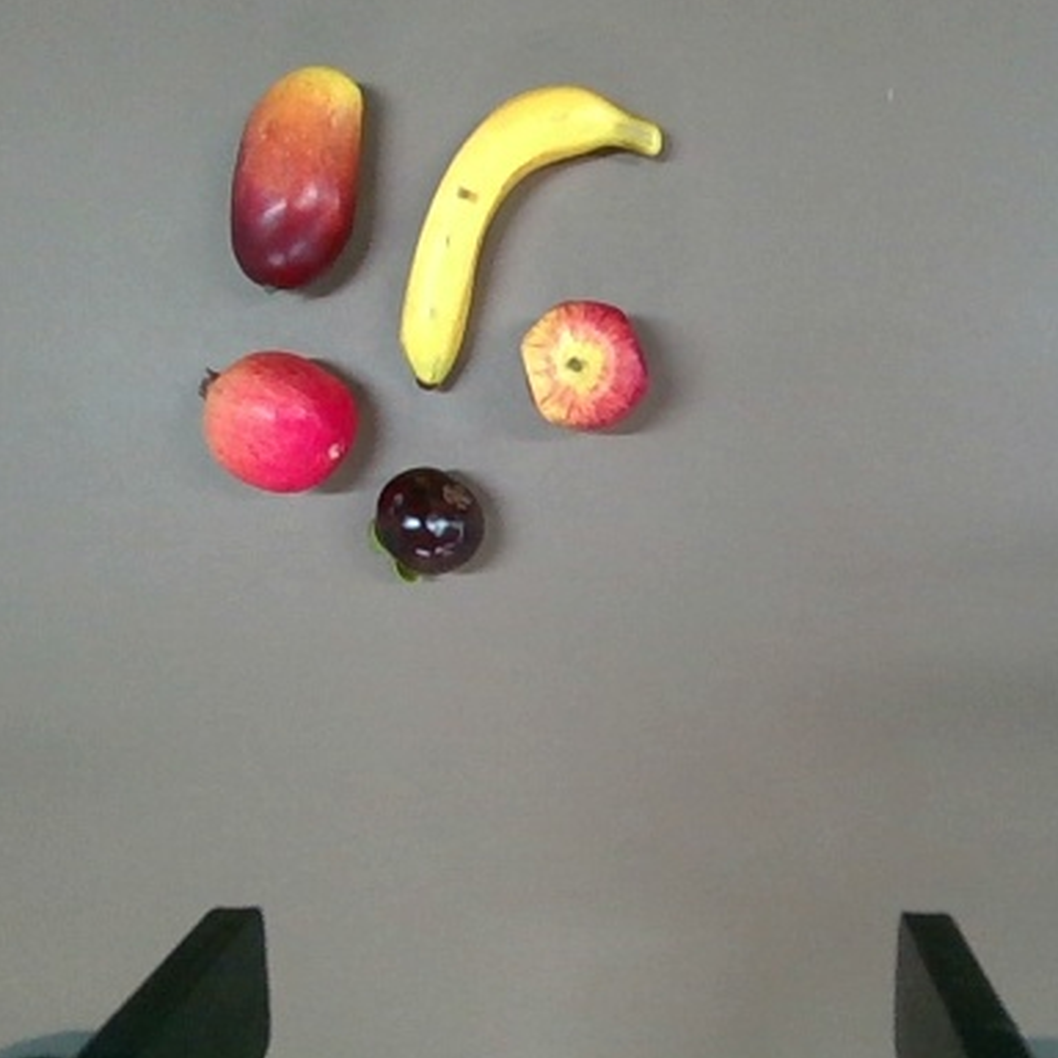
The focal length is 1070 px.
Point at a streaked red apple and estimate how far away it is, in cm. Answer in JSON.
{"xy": [579, 351], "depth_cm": 55.5}
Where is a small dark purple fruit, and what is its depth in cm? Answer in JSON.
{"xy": [428, 524], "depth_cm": 58.2}
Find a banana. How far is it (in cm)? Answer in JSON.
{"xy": [544, 125], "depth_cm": 57.0}
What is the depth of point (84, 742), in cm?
66.2
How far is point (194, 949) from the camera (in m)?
0.14
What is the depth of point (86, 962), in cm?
67.8
